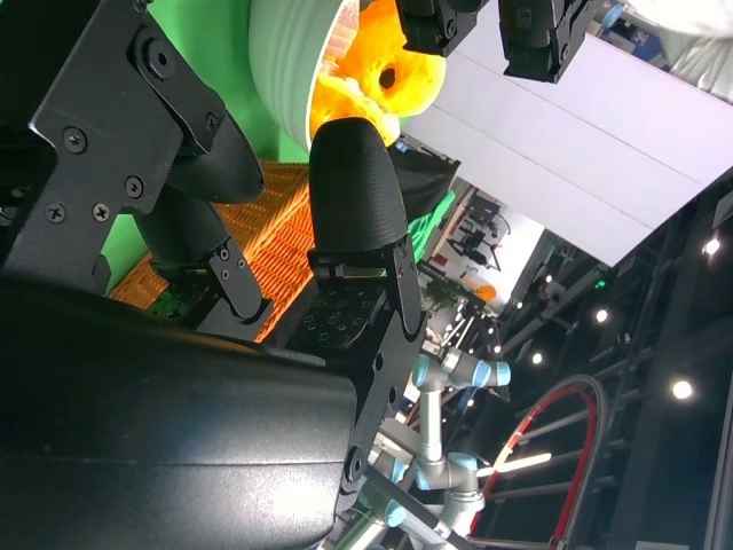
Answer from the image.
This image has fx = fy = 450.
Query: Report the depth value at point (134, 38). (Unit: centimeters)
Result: The depth is 6.7 centimeters.
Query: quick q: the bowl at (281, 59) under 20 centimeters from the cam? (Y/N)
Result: N
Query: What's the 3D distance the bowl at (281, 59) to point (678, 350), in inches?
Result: roughly 175.0 inches
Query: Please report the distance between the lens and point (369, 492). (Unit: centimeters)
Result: About 149.1 centimeters from the camera.
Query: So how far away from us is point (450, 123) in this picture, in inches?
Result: 109.7 inches or so.
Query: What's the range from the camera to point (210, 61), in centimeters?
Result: Somewhere near 34.5 centimeters.
